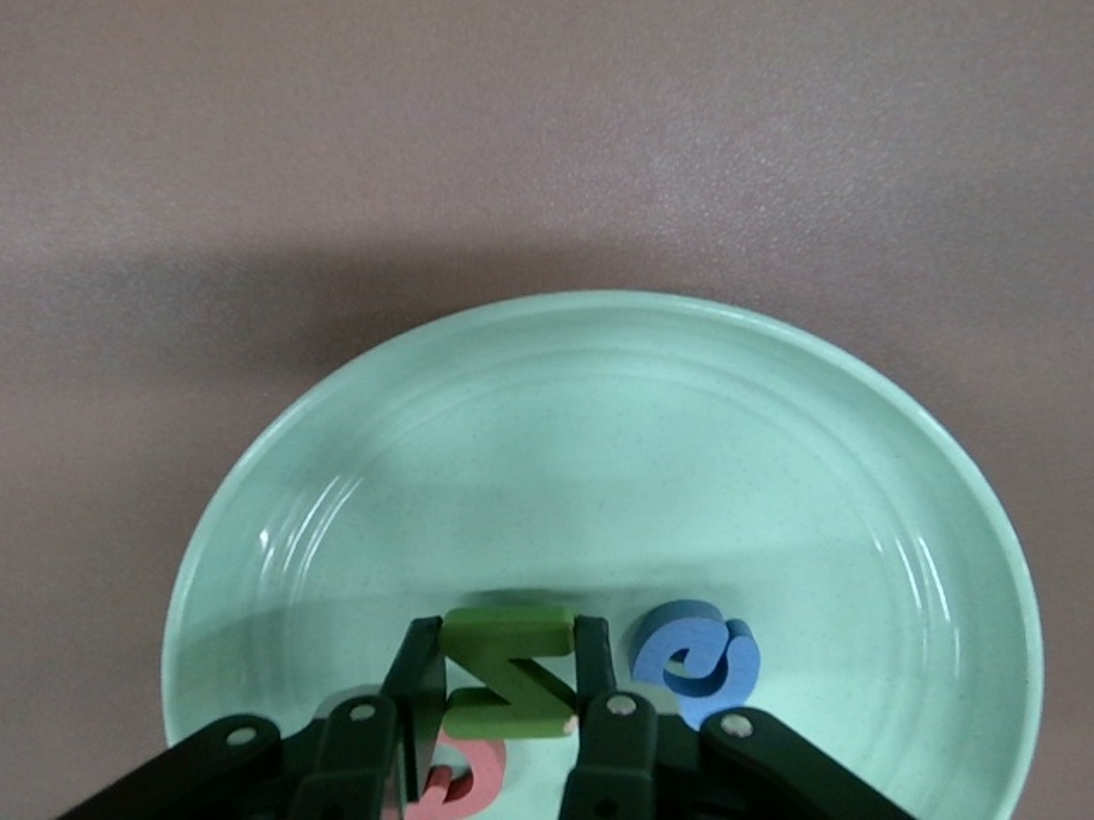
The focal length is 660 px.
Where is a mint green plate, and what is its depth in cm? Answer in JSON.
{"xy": [605, 453], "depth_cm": 15.8}
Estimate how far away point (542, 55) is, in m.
0.14
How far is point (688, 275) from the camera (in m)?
0.15
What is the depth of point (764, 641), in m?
0.17
